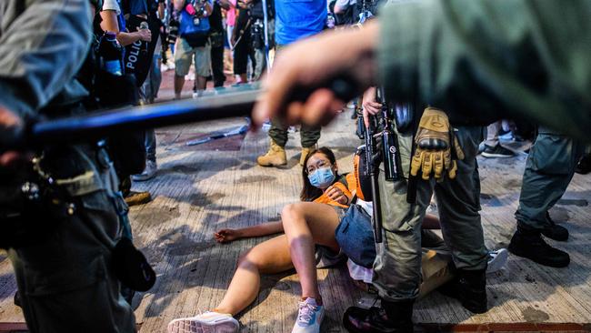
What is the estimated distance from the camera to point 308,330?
86.1 inches

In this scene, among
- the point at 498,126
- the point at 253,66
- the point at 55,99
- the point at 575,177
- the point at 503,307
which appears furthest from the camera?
the point at 253,66

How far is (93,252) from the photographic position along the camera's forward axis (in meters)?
1.37

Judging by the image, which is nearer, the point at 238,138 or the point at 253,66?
the point at 238,138

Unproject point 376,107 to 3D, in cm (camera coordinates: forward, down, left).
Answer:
(213, -27, -38)

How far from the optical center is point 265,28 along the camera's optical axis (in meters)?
6.66

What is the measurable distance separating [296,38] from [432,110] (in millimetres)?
3020

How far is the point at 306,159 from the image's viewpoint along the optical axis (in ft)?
10.6

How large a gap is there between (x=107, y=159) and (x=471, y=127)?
5.30ft

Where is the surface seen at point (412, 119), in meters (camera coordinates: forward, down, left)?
(2.01, -0.20, -0.51)

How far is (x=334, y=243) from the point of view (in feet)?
9.03

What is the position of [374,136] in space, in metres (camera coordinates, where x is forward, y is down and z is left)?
(2.15, -0.14, -0.37)

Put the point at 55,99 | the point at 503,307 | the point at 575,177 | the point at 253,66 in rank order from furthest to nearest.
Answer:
the point at 253,66 > the point at 575,177 > the point at 503,307 > the point at 55,99

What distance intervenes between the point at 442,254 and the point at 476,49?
2.00m

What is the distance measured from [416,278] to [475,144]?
2.32 ft

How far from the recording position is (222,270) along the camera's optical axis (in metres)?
2.87

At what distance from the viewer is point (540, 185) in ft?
9.46

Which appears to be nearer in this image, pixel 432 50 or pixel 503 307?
pixel 432 50

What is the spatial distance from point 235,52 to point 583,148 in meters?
5.68

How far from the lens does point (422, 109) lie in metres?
2.03

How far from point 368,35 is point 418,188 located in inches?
53.3

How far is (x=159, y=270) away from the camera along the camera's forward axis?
113 inches

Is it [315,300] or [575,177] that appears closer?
[315,300]
